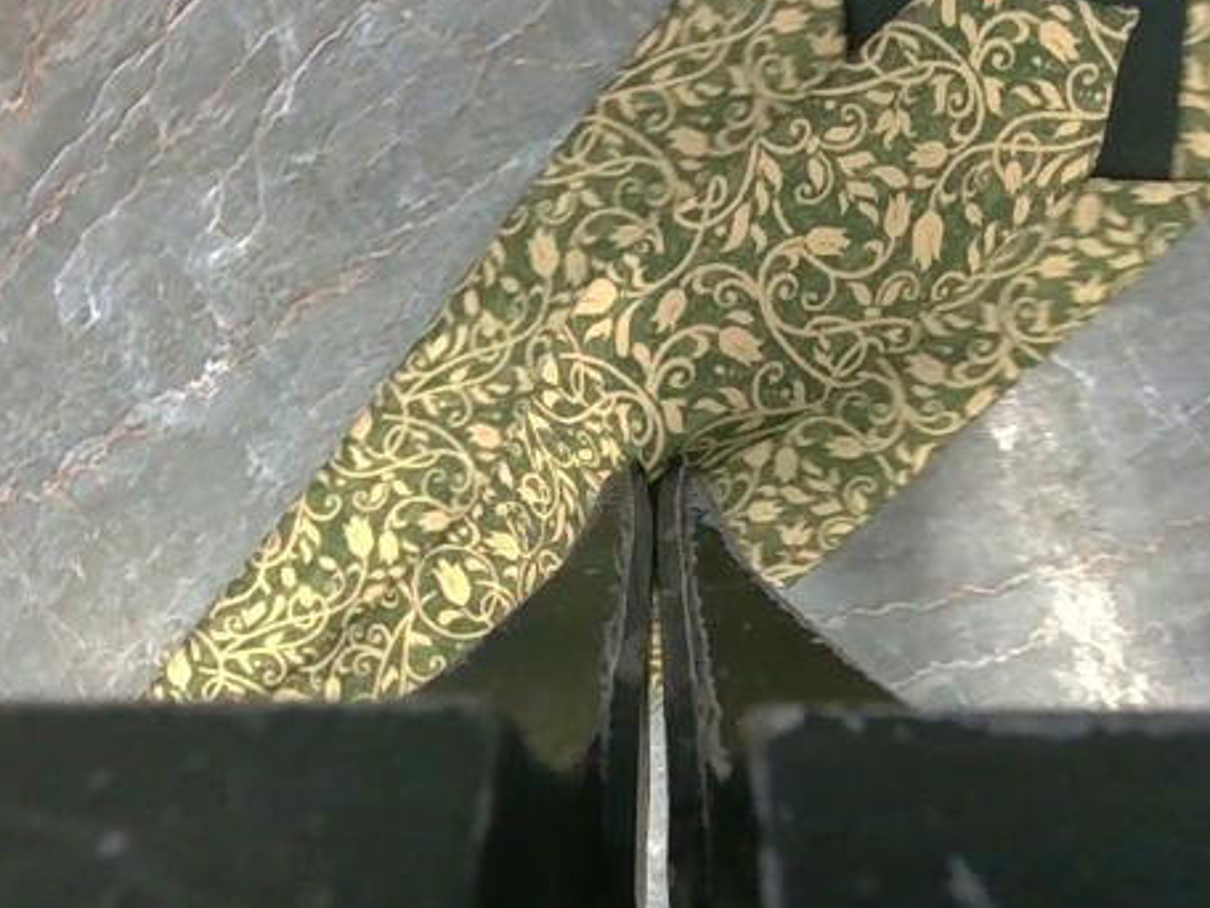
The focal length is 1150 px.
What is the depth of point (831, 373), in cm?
17.7
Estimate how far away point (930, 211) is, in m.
0.171
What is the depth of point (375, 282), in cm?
19.5
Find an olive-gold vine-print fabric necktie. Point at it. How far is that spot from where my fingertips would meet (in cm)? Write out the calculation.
Where the fingertips would meet: at (658, 497), depth ≈ 15.0 cm
Olive-gold vine-print fabric necktie: at (898, 150), depth ≈ 17.1 cm
Ahead = object depth - fingertip depth = 17.1 - 15.0 = 2.1 cm
Right of the fingertips ≈ 3.5 cm
Down from the fingertips ≈ -4.9 cm
Straight-line distance = sqrt(ahead^2 + right^2 + down^2) = sqrt(2.1^2 + 3.5^2 + (-4.9)^2) = 6.4 cm
